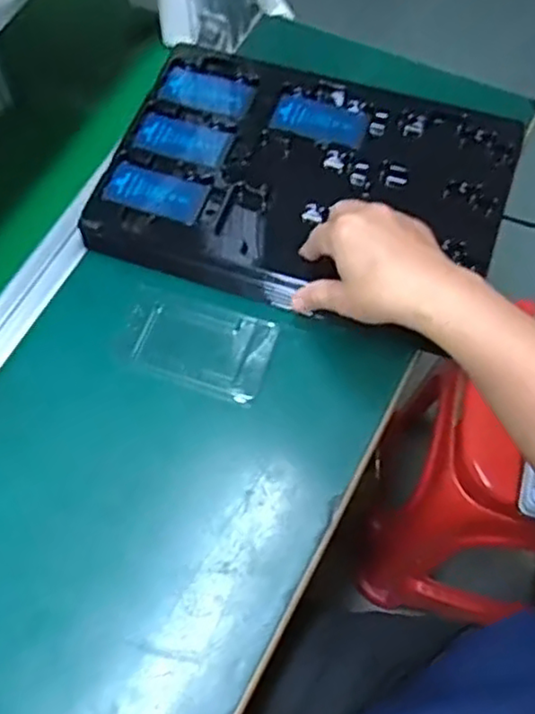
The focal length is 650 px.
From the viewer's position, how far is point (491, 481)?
772 mm

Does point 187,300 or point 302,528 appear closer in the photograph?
point 302,528

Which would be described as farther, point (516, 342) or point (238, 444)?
point (238, 444)

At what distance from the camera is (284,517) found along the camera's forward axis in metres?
0.47

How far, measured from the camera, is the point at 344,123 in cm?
62.4

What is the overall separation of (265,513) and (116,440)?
12.9 cm

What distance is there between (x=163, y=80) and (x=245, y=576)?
1.503ft

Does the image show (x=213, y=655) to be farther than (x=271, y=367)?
No

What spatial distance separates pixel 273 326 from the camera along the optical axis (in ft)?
1.81

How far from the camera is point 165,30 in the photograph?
687 mm

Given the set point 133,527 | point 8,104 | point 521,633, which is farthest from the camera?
point 8,104

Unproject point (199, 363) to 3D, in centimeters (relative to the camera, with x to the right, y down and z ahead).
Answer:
(-5.6, 0.6, 53.6)

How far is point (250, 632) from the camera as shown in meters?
0.43

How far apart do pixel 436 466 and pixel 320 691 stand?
42.3cm

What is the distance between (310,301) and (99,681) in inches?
12.40

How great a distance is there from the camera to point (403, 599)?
1.08 m

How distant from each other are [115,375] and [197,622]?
0.676ft

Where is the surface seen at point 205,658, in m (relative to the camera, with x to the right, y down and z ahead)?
(-0.043, 0.208, 0.424)

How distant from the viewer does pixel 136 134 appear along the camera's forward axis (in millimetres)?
608

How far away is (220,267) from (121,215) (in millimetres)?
96

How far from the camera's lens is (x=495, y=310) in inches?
17.10

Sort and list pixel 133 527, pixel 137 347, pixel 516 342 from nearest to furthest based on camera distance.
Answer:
1. pixel 516 342
2. pixel 133 527
3. pixel 137 347

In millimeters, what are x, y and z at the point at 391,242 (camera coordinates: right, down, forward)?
(81, -74, 460)
